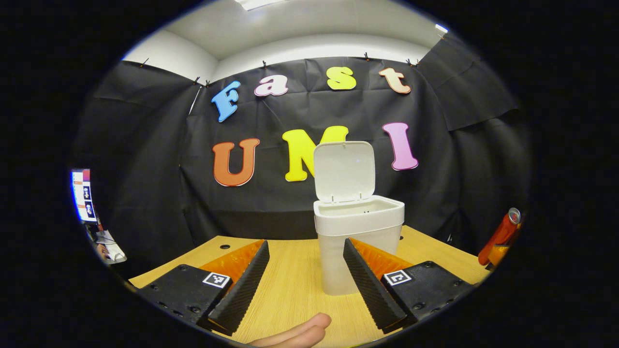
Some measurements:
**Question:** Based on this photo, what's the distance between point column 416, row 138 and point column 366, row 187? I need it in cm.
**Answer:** 56.4cm

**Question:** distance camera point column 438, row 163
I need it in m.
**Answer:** 0.631m

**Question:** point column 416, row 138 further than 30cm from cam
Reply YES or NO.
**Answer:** YES

